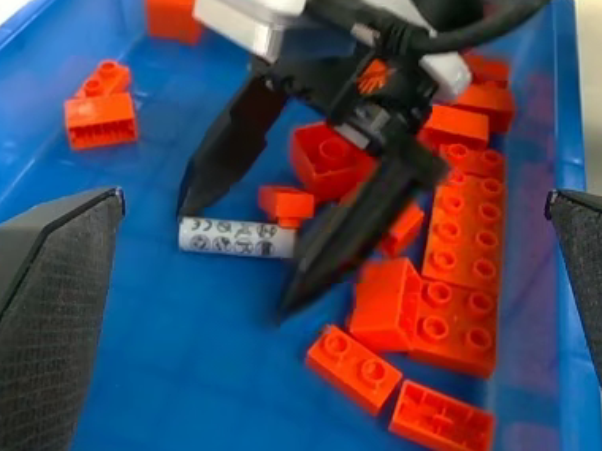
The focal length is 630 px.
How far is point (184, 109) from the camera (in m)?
0.315
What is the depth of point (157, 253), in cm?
25.3
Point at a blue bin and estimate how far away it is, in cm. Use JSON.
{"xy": [208, 421], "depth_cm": 20.8}
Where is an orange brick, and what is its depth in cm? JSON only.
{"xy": [338, 358], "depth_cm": 21.1}
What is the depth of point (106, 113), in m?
0.289
